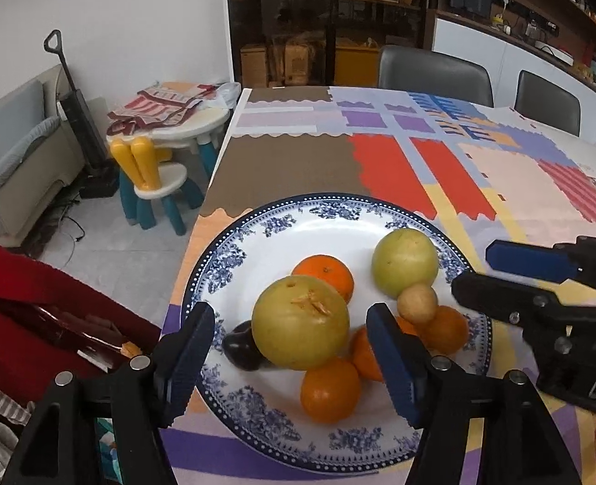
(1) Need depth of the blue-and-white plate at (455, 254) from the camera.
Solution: Looks like 211 millimetres.
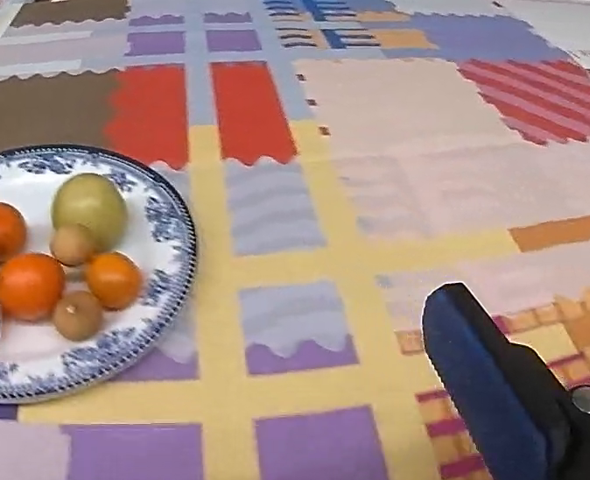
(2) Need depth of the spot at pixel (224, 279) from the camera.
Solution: Looks like 326 millimetres.
